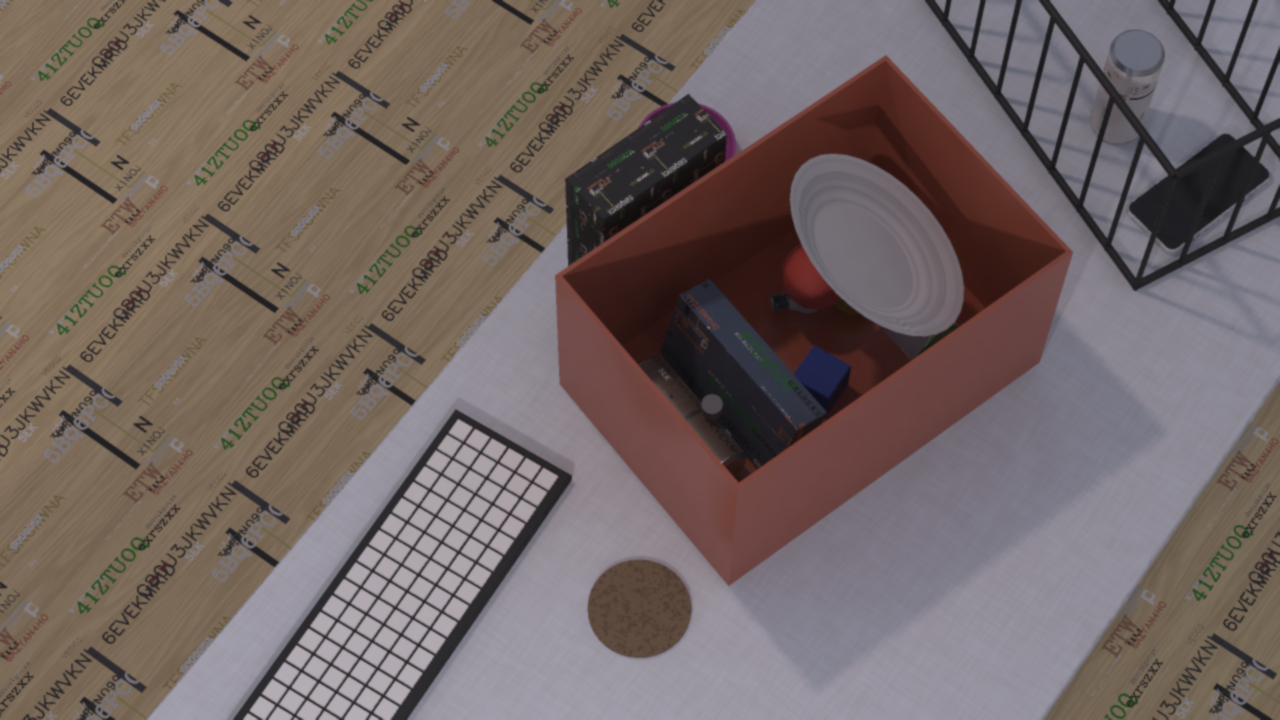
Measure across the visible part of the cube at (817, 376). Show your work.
True size ≈ 4.8 cm
Edge pixels: (800, 364), (841, 393)
Apparent size = √((841 − 800)² + (393 − 364)²) = 50 px
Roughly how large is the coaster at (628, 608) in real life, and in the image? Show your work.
True size ≈ 9.4 cm
Edge pixels: (587, 608), (690, 608)
Apparent size = 690 − 587 = 103 px
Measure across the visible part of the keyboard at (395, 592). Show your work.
True size ≈ 13.1 cm
Edge pixels: (348, 558), (461, 639)
Apparent size = √((461 − 348)² + (639 − 558)²) = 139 px
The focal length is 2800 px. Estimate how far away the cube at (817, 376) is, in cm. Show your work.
Depth = focal length × true size / apparent size = 2800 × 4.8 / 50 = 268.8 cm
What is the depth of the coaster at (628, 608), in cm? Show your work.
Depth = focal length × true size / apparent size = 2800 × 9.4 / 103 = 255.5 cm
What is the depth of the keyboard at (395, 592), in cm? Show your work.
Depth = focal length × true size / apparent size = 2800 × 13.1 / 139 = 263.9 cm
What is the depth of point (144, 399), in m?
3.340
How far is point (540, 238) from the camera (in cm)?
344.2
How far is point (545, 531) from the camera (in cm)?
260.2
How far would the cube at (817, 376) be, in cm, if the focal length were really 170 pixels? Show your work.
Depth = focal length × true size / apparent size = 170 × 4.8 / 50 = 16.3 cm
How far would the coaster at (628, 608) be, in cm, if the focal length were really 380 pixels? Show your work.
Depth = focal length × true size / apparent size = 380 × 9.4 / 103 = 34.7 cm
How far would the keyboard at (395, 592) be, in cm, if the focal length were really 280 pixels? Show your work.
Depth = focal length × true size / apparent size = 280 × 13.1 / 139 = 26.4 cm
